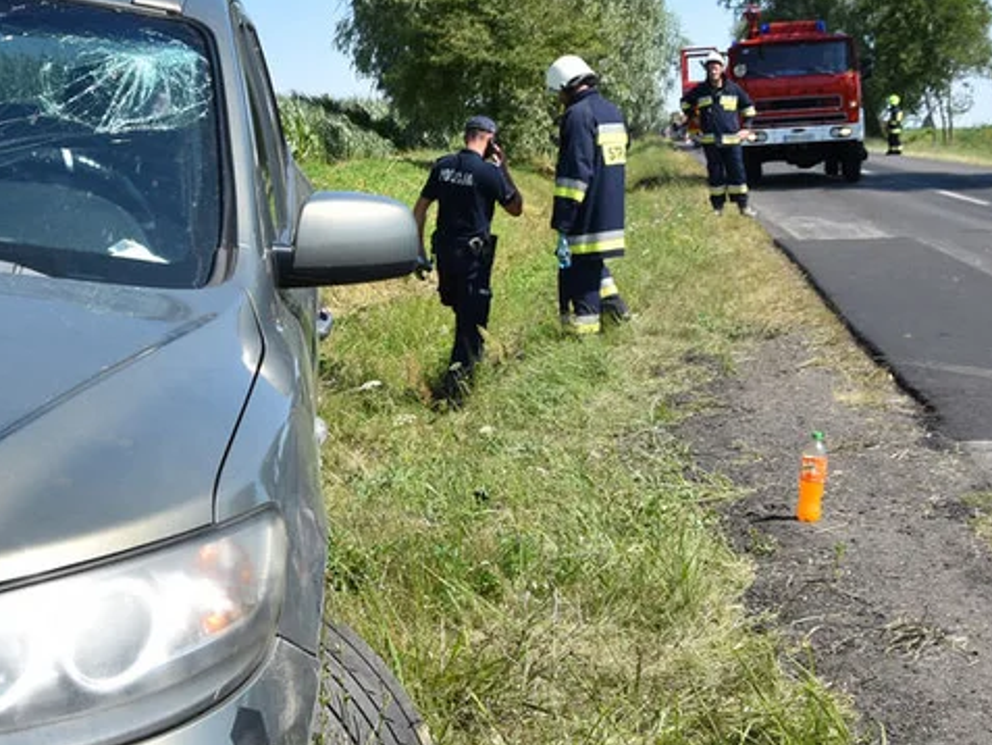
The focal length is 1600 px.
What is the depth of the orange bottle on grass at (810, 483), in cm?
592.2
